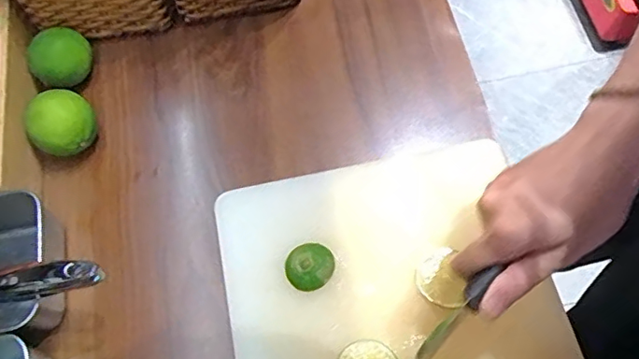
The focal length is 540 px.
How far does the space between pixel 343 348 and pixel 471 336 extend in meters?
0.094

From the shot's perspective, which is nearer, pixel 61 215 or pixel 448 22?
pixel 61 215

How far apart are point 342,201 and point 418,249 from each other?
0.235ft

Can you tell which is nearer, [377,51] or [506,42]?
[377,51]

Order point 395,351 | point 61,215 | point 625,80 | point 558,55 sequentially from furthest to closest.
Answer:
1. point 558,55
2. point 61,215
3. point 395,351
4. point 625,80

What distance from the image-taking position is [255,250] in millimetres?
428

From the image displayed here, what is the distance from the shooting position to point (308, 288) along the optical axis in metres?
0.414

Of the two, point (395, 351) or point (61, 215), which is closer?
point (395, 351)

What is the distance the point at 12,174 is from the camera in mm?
453

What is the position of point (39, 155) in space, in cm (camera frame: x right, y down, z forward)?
(-24.3, -2.1, 46.7)

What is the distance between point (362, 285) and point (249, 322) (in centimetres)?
9.1

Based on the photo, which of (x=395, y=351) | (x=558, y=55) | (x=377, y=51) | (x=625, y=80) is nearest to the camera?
(x=625, y=80)

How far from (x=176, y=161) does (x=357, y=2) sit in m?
0.238

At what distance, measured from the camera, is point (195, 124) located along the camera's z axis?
483 mm

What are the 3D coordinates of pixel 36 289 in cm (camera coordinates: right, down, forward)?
(-18.7, 7.3, 35.4)

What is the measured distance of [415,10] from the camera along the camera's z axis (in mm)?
531

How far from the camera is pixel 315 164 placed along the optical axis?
0.462 meters

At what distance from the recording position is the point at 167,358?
40.4 cm

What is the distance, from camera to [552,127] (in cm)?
132.8

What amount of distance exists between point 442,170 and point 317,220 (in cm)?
11.3

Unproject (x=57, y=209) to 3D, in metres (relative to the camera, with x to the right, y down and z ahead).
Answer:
(-0.218, 0.025, 0.445)

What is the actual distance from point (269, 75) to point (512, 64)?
106.3 cm

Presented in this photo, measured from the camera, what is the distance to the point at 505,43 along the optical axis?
1411 millimetres
